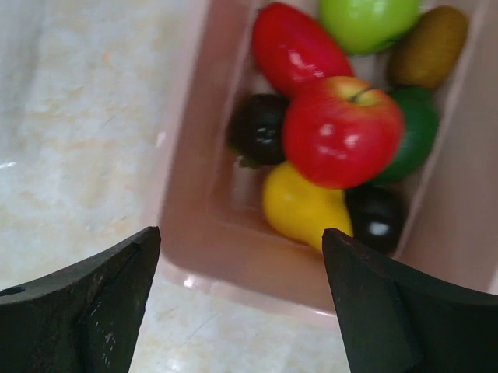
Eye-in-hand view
hand lateral shift for the food at x=342, y=132 (m; positive means left): -0.063
end effector approach offset of the food at x=342, y=132 (m): 0.070
